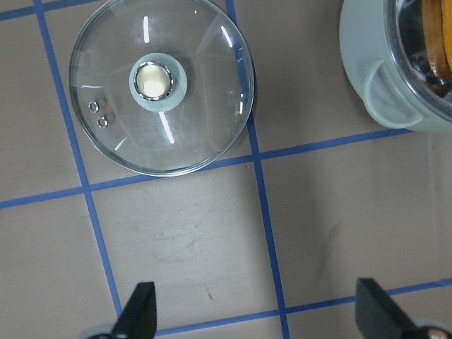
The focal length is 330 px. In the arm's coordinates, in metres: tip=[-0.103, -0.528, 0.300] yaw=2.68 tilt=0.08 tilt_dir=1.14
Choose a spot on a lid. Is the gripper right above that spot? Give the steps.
Lid: pixel (162, 72)
Where the gripper would land: (236, 171)
Offset right in the picture ≈ -0.088 m
Offset up in the picture ≈ 0.130 m
Picture right, in the arm's axes = (cos(yaw), sin(yaw)) = (cos(2.68), sin(2.68)) = (-0.895, 0.445)
Picture up, in the arm's axes = (-sin(yaw), cos(yaw)) = (-0.445, -0.895)
Move = offset right × picture right + offset up × picture up = -0.088 × (-0.895, 0.445) + 0.130 × (-0.445, -0.895) = (0.021, -0.156) m
Target = tip + move = (-0.103, -0.528) + (0.021, -0.156) = (-0.082, -0.684) m
Length of the move = √(0.021² + (-0.156)²) = 0.157 m
Lined up (within 0.02 m)? 0.157 ≥ 0.02, so no
